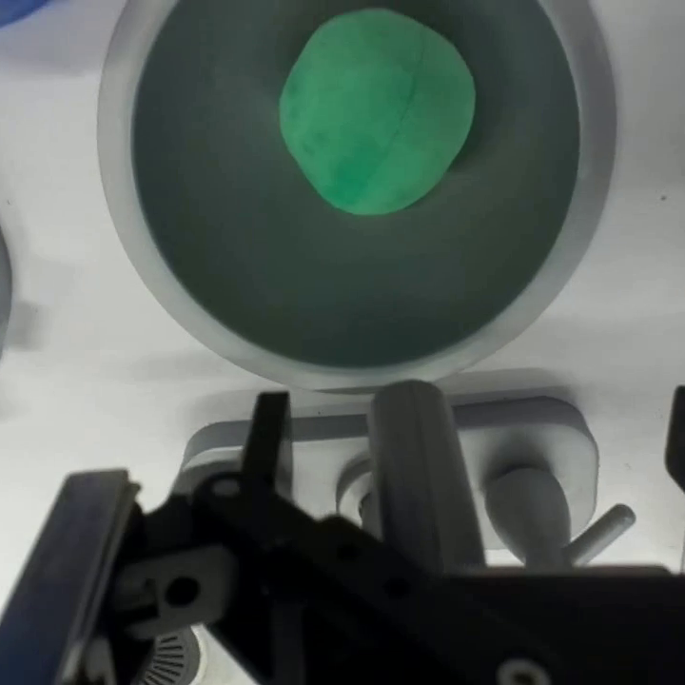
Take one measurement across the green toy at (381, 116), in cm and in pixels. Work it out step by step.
Real size ≈ 5.8 cm
Edges: (295, 63), (453, 161)
Size in pixels = √((453 − 295)² + (161 − 63)²) = 186 px
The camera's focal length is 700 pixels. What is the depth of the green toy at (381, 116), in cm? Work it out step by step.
Distance = focal length × real size ÷ size in pixels = 700 × 5.8 ÷ 186 = 21.8 cm
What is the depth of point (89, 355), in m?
0.260
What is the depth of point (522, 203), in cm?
23.0
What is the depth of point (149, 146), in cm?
22.6
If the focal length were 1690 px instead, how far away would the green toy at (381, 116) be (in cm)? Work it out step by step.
Distance = focal length × real size ÷ size in pixels = 1690 × 5.8 ÷ 186 = 52.7 cm
